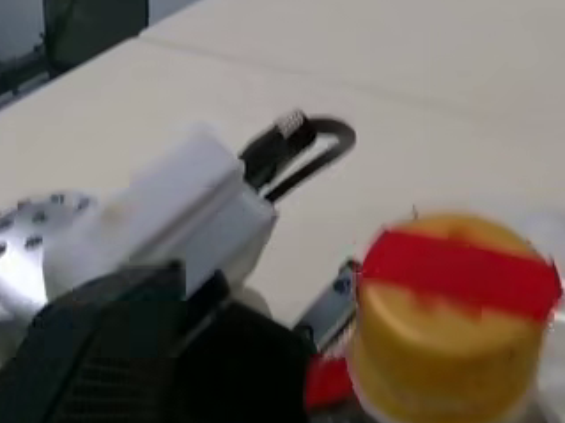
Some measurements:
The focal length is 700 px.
**Distance, the yellow cap at 450,324 to the spot at pixel 537,269 (centimetres)?**
1.6

**Which is farther away in this picture, the spot at pixel 108,252 or the spot at pixel 429,223?**
spot at pixel 108,252

**camera to the yellow cap at 450,324 distance pls
(in centimetres)**
9.8

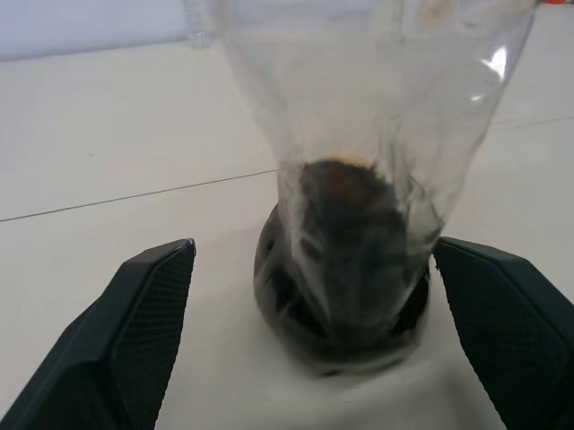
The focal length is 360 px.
**Distance, the spot at pixel 453,263 to the spot at pixel 386,379 (centimetres)?**
4.0

**Which is farther away in this picture, the spot at pixel 367,324 or the spot at pixel 386,379?**
spot at pixel 386,379

**camera to the spot at pixel 462,343 distance pls
(in centimetres)**
8.4

